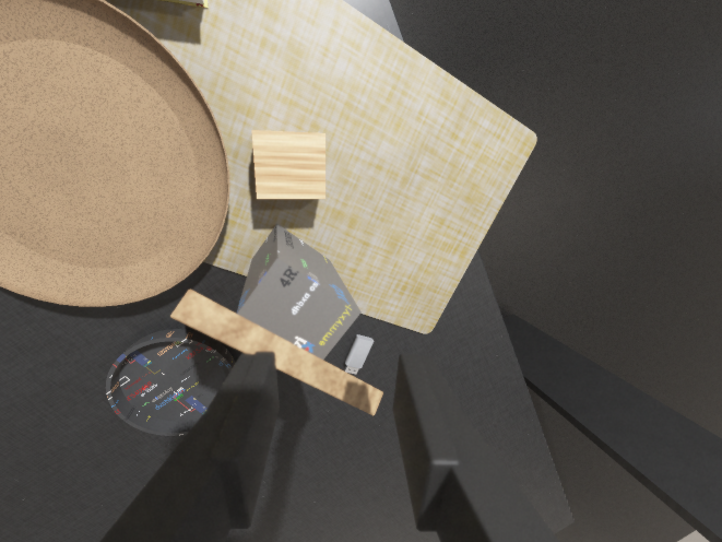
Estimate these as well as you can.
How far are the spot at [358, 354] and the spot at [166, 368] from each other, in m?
0.19m

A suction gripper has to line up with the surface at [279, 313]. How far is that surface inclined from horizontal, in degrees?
0°

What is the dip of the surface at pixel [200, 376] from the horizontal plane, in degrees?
0°

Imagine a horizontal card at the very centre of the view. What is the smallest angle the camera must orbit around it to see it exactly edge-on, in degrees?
66°

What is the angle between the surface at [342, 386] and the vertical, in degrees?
62°

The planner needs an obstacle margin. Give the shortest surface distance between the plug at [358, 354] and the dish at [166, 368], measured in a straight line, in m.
0.11m

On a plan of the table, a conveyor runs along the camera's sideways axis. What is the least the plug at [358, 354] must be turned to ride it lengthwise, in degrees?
67°

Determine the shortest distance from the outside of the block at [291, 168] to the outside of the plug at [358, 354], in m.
0.15m

